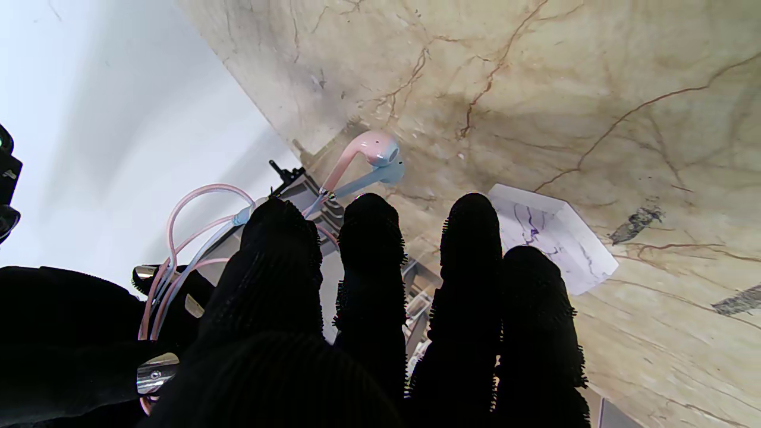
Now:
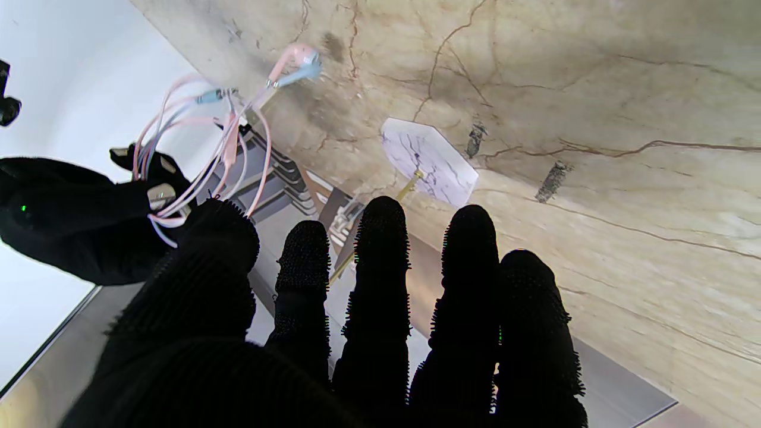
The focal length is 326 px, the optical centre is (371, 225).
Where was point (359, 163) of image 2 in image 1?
[429, 222]
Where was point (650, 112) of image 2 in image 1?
out of view
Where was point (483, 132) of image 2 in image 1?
[656, 218]
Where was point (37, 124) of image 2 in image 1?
[108, 153]
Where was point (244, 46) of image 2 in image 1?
[326, 96]
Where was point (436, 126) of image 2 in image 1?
[570, 202]
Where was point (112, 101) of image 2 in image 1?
[177, 137]
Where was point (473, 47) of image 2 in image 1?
[696, 117]
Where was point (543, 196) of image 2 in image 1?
[730, 308]
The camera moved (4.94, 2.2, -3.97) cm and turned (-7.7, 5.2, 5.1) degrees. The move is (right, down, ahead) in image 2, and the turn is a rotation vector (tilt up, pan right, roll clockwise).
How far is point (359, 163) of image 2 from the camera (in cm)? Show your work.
Match in image 1: (429, 222)
Lens distortion: small
Without the rotation = (429, 222) rotated by (7.7, -5.2, -5.1) degrees = (397, 174)
Shift in x = 397 - 359 = 38 px
Pixels from centre = 397 - 371 = 26 px
Depth = (focal length * move right - pixels from centre * move ahead) / shift = (326 * 4.94 - 26 * (-3.97)) / 38 = (1610.44 - (-103.22)) / 38 = 1713.66 / 38 = 45.1 cm
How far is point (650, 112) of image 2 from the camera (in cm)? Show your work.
Match in image 1: out of view, so can't triangulate
Depth by eye: about 12.1 cm
